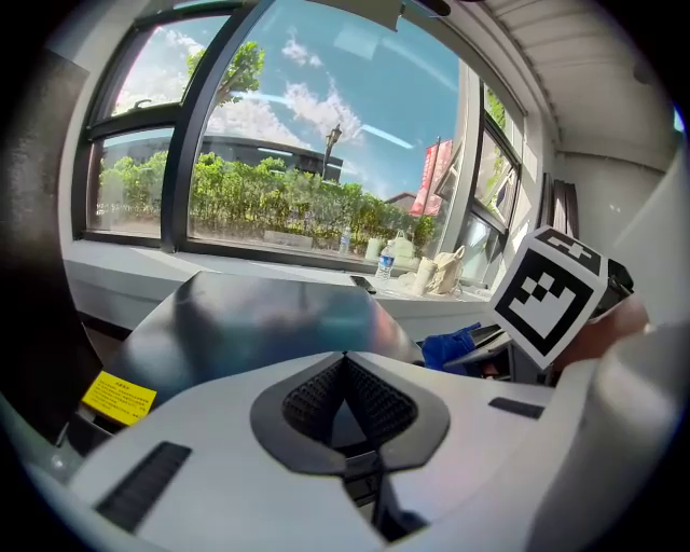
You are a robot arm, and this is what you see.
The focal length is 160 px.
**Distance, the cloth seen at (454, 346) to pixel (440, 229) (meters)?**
1.216 m

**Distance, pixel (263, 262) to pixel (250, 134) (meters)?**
0.634 m

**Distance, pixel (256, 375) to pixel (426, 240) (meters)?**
1.312 m

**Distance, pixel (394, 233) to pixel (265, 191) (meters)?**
0.798 m

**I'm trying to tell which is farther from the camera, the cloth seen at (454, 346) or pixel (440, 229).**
pixel (440, 229)

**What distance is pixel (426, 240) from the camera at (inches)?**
45.5 in

